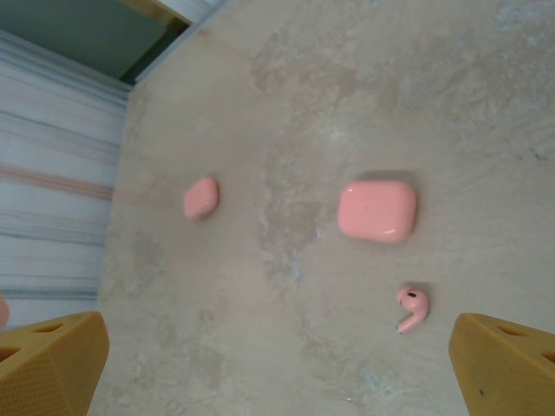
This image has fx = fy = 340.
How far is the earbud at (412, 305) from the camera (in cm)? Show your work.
Real size ≈ 2.6 cm
Endpoints: (412, 287), (413, 326)
Size in pixels = √((413 − 412)² + (326 − 287)²) = 39 px
Depth = focal length × real size / size in pixels = 340 × 2.6 / 39 = 22.7 cm
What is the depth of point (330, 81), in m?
0.33
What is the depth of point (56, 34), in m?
1.13
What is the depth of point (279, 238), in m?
0.34
